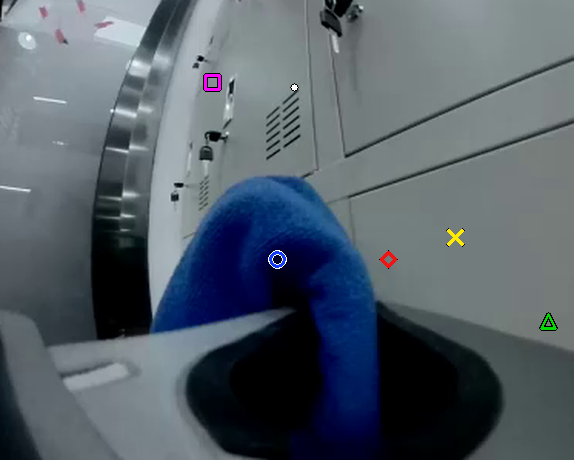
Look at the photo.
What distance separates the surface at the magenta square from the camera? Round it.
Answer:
56 centimeters
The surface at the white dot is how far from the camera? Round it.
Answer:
23 centimeters
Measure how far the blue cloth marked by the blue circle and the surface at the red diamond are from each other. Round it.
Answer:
8 centimeters
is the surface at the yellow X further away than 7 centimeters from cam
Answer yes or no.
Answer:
yes
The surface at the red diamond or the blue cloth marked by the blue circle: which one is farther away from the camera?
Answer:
the surface at the red diamond
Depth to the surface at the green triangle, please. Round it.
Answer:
6 centimeters
